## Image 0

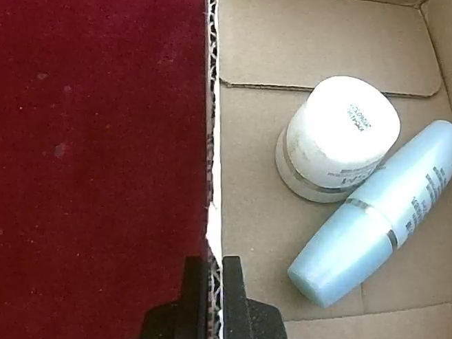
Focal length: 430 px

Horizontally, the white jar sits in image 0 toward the right.
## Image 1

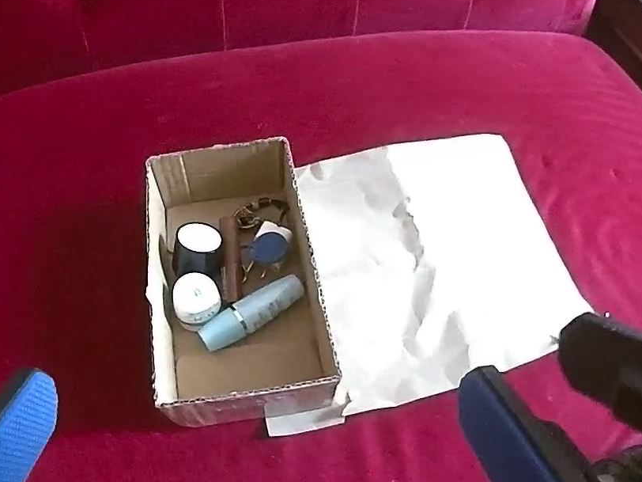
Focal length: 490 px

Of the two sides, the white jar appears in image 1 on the left.
